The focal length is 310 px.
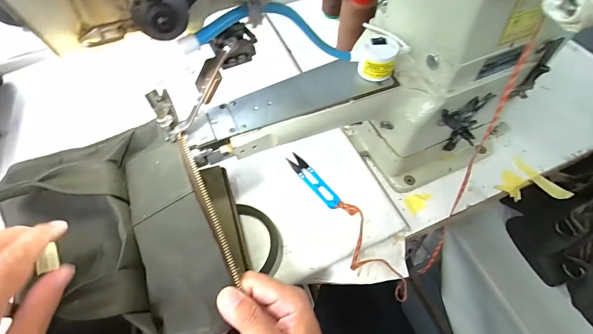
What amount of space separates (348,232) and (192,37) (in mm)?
273

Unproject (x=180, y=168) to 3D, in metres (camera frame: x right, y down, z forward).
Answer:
(-0.103, 0.002, 0.273)

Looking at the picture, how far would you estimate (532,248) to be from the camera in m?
0.52

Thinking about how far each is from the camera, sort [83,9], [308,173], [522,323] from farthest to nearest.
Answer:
1. [522,323]
2. [308,173]
3. [83,9]

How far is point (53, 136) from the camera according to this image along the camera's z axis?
1.701 ft

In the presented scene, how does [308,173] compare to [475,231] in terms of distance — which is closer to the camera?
[308,173]

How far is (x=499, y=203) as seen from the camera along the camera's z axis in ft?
1.99

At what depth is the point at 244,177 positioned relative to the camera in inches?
16.61

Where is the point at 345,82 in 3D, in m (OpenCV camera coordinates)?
(0.051, -0.089, 0.319)

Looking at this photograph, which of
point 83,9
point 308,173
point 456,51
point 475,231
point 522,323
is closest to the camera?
point 83,9

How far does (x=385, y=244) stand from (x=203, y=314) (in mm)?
233

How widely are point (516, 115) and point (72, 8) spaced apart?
0.68 m

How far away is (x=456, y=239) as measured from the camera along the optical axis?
59.3 cm

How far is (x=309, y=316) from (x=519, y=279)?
1.538 ft

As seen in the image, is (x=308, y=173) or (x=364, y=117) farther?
(x=308, y=173)

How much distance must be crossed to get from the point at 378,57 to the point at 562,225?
0.38 meters

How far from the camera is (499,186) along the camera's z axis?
42.2 cm

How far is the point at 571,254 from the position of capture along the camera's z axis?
0.47m

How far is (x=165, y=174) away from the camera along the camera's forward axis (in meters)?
0.28

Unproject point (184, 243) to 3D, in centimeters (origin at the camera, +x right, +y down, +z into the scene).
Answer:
(-9.8, 6.7, 26.7)

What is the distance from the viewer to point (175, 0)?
155 mm

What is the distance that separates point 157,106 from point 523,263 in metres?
0.64

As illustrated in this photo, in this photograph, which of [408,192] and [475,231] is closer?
[408,192]
